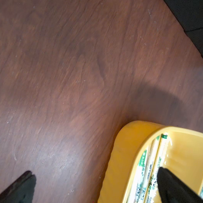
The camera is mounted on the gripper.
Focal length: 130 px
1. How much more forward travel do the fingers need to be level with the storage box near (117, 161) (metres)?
I'd say 0.060 metres.
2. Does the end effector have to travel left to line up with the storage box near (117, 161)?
No.
